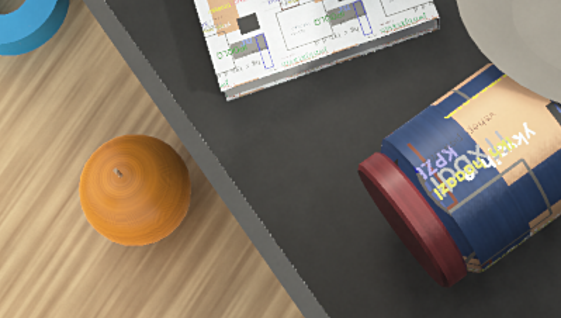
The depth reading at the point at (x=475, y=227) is 544 mm.
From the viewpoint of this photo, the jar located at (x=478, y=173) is 541 mm away.
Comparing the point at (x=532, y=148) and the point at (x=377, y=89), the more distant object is the point at (x=377, y=89).
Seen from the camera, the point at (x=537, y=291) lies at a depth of 604 mm.
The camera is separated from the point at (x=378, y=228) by 627 mm.
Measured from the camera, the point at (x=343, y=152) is 643 mm away.
